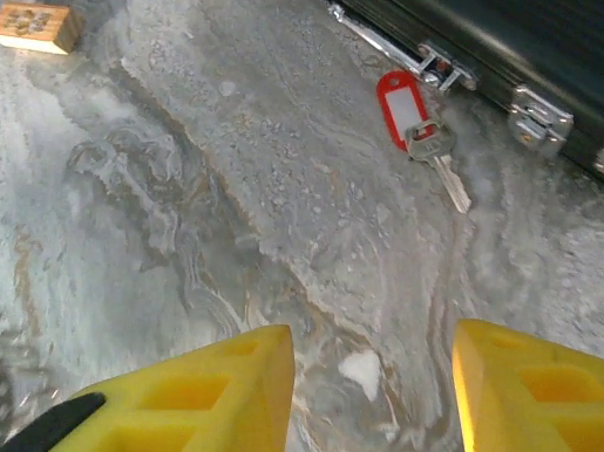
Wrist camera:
Question: Along the gripper's pointing direction, would the red plastic tag seen at (411, 115) lie beyond a 36 centimeters advance?
[A] Yes
[B] No
Answer: B

Question: Is the gripper pointing at the red plastic tag seen at (411, 115) tightly enough, meaning within 4 centimeters?
[A] No
[B] Yes
Answer: B

